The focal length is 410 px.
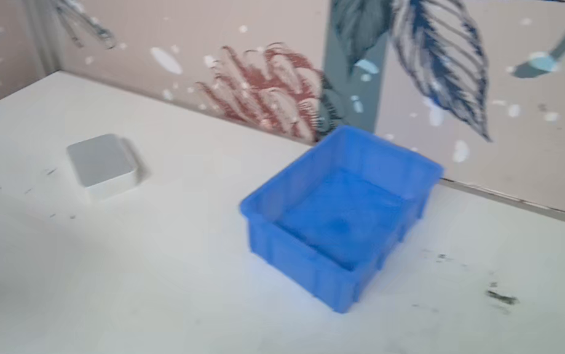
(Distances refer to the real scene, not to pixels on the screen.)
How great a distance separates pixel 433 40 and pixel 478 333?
311 millimetres

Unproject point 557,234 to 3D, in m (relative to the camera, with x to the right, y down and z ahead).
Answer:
(0.303, 0.059, 0.480)

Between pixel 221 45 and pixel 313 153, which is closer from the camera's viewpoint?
pixel 313 153

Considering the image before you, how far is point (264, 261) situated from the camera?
1.422 feet

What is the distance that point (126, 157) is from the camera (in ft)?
1.717

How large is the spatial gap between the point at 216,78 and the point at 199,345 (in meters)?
0.421

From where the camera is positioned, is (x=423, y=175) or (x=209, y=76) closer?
(x=423, y=175)

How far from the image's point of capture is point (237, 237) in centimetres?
45.8

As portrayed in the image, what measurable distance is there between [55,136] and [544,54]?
0.640 meters

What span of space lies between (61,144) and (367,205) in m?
0.435

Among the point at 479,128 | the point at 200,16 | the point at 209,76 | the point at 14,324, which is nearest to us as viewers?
the point at 14,324

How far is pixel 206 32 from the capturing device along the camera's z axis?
2.079ft

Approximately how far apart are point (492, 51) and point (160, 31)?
48.6 cm

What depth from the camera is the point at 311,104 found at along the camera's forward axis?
0.618 meters

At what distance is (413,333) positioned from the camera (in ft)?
1.246

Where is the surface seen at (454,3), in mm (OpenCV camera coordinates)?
(195, -185, 482)

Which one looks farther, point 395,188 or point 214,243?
point 395,188

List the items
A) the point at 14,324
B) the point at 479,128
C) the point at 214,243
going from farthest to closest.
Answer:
the point at 479,128
the point at 214,243
the point at 14,324

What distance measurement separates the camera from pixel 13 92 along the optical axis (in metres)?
0.756

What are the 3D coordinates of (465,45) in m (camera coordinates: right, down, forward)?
(0.213, -0.145, 0.499)

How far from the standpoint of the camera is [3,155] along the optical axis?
554mm

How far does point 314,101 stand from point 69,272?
385 mm

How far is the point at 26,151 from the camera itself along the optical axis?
562 mm
